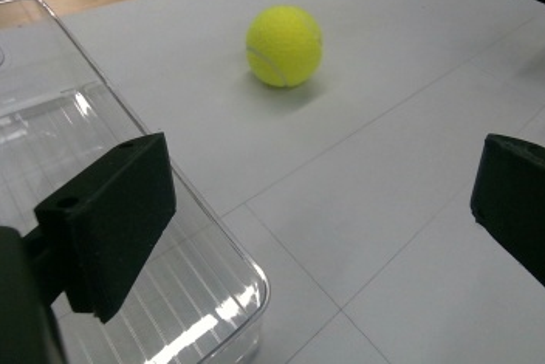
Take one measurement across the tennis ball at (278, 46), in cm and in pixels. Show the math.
Real span ≈ 6.1 cm
Opposite edges: (246, 46), (321, 46)
Apparent span = 321 - 246 = 75 px
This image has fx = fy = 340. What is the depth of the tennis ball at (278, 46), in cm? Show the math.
Distance from the camera = focal length × real span / apparent span = 340 × 6.1 / 75 = 27.7 cm
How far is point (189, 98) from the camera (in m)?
0.284
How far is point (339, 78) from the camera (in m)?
0.328
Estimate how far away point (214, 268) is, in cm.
19.6
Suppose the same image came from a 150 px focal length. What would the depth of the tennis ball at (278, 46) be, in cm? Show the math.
Distance from the camera = focal length × real span / apparent span = 150 × 6.1 / 75 = 12.2 cm
